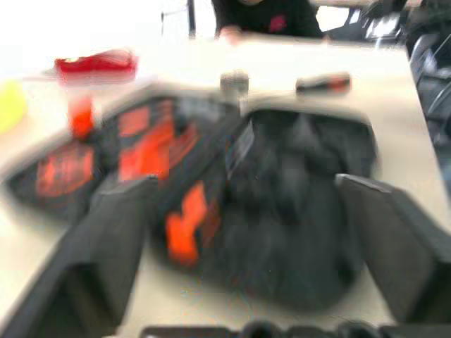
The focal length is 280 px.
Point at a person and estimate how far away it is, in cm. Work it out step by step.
Position in the image: (268, 17)
Opposite edges: (215, 19), (316, 19)
Span in pixels = 316 - 215 = 101 px
Real span ≈ 33.2 cm
Distance = focal length × real span / span in pixels = 280 × 33.2 / 101 = 92.0 cm
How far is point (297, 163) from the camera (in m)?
0.256
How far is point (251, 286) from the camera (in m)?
0.155
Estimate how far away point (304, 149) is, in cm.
26.8
